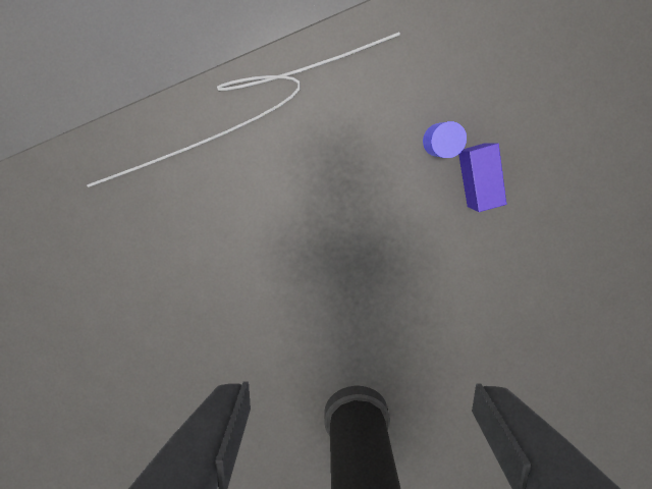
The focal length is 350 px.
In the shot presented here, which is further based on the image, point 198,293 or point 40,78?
point 40,78

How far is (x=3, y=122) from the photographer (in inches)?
39.88

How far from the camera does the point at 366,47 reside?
358 mm

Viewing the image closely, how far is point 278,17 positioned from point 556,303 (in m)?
0.947

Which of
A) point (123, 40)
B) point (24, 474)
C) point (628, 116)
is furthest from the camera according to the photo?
point (123, 40)

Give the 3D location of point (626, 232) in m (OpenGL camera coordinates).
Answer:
(0.362, 0.014, -0.422)

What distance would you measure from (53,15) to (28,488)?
3.605 feet

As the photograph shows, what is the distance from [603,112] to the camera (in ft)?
1.254

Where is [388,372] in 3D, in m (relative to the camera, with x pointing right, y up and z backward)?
(0.085, -0.174, -0.476)

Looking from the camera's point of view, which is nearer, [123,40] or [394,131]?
[394,131]

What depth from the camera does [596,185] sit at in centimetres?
40.5

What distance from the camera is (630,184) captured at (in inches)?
15.96

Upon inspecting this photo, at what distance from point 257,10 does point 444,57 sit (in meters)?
0.782

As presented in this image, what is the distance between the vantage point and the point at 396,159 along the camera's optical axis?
0.394 m

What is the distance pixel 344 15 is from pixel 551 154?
0.891ft

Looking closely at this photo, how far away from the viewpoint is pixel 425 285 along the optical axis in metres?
0.439

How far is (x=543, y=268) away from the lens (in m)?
0.434
